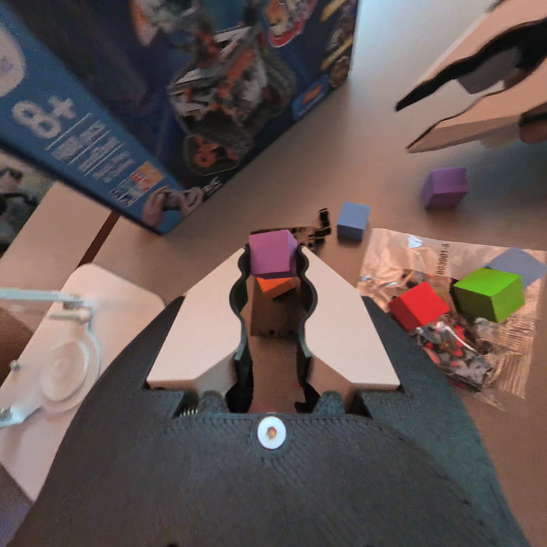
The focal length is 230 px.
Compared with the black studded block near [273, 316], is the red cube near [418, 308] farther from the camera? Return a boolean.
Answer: false
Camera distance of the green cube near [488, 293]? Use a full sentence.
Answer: The distance between the lens and the green cube near [488, 293] is 15.0 cm.
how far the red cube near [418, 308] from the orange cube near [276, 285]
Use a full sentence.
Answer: Taking depth into account, the red cube near [418, 308] and the orange cube near [276, 285] are 10.5 cm apart.
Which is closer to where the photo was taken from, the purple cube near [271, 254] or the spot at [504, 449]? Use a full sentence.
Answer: Of the spot at [504, 449] and the purple cube near [271, 254], the one nearer the lens is the purple cube near [271, 254].
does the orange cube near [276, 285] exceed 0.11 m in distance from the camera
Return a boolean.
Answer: true
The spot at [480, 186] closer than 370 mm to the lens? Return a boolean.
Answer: true
